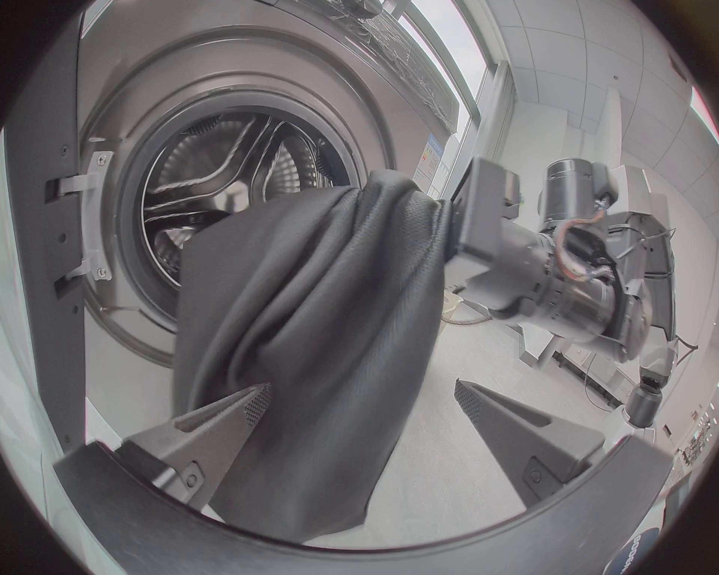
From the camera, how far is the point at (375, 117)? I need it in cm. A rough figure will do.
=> It's 21 cm away.
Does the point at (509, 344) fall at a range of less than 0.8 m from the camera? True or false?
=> false
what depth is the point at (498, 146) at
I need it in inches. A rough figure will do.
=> Depth: 61 in.
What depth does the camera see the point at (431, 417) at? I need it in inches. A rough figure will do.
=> The camera is 23 in from the point at (431, 417).
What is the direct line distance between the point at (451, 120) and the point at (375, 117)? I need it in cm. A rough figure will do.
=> Close to 19 cm.
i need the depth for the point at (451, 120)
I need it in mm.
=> It's roughly 275 mm from the lens.
